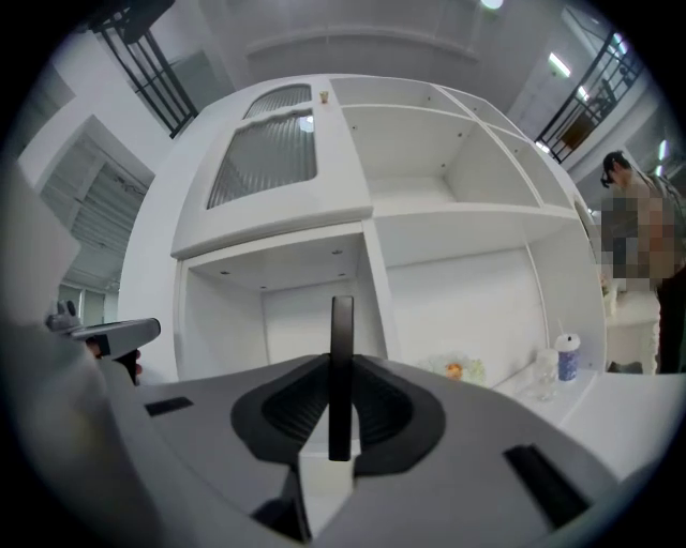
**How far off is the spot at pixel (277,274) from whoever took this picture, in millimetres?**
283 millimetres

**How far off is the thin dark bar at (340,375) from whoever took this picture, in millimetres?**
101 millimetres

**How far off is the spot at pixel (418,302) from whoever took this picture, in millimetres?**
395 millimetres

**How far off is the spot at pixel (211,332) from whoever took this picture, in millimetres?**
204 millimetres

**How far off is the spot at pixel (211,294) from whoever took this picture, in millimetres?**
219 millimetres

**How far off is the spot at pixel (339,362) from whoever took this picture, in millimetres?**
102 millimetres

